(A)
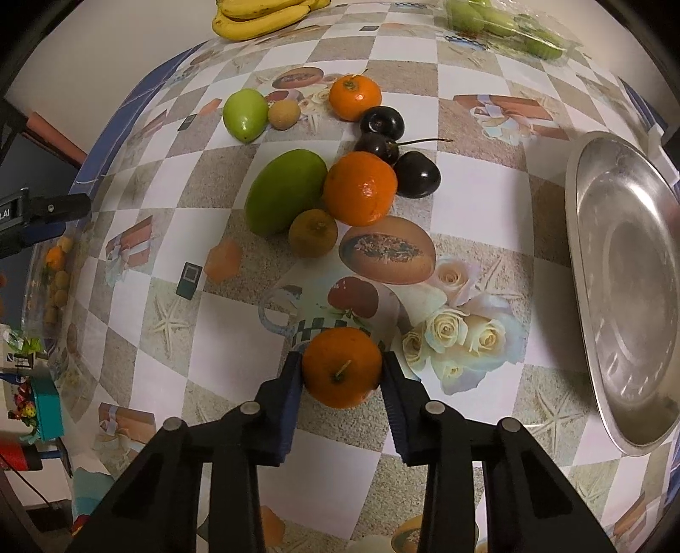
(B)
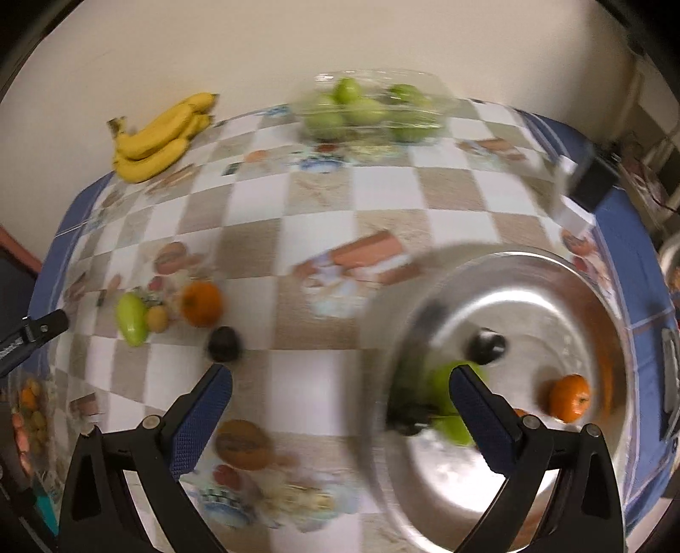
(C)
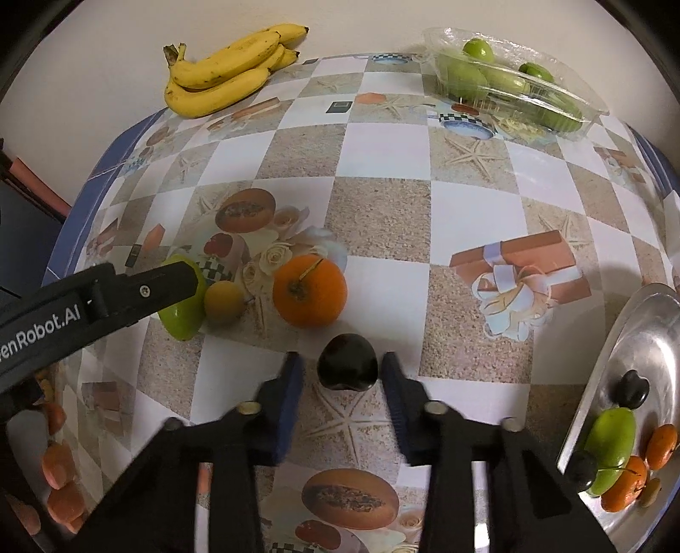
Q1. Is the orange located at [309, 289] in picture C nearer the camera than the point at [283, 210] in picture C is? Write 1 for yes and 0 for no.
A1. 1

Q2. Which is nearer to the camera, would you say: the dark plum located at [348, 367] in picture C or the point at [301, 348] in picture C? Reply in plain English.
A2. The dark plum located at [348, 367] in picture C, I think.

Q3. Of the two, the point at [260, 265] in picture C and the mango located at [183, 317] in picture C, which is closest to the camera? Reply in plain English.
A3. Pretty sure it's the mango located at [183, 317] in picture C.

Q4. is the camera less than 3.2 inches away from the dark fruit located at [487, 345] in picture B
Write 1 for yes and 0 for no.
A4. 0

